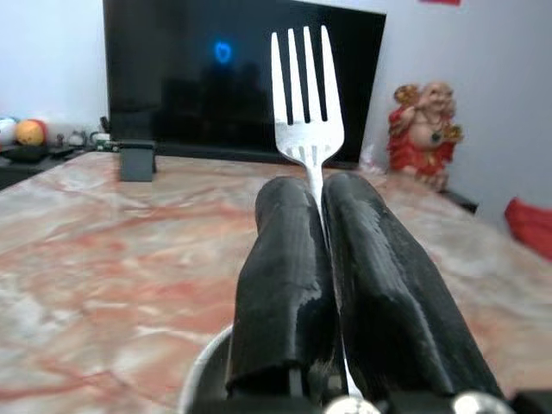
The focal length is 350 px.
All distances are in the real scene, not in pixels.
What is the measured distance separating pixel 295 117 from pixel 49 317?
1.032ft

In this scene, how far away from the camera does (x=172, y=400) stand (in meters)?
0.247

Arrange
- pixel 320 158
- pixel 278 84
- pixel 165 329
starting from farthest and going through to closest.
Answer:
pixel 165 329 > pixel 278 84 > pixel 320 158

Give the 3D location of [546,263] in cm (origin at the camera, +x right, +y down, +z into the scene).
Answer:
(41.1, 8.8, 52.6)

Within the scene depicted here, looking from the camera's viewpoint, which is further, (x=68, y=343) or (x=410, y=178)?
(x=410, y=178)

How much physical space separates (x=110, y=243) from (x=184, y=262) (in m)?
0.110

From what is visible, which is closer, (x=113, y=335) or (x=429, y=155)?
(x=113, y=335)

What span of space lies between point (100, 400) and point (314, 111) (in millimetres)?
248

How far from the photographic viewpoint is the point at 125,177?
2.305 feet

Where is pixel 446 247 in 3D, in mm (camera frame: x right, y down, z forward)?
(268, 65, 545)

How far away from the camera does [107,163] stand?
32.52 inches

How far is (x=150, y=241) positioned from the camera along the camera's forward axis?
1.553 feet

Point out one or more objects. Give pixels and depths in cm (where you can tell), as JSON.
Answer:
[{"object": "dark television screen", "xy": [241, 77]}, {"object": "red-and-gold statue", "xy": [422, 129], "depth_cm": 144.8}, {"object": "silver fork", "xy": [310, 138], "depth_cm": 11.7}]

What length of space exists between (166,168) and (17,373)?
2.033ft

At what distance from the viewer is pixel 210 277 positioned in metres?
0.404

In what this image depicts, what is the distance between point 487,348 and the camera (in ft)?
1.091

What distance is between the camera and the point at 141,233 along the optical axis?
0.493 m

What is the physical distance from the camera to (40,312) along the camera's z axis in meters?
0.320
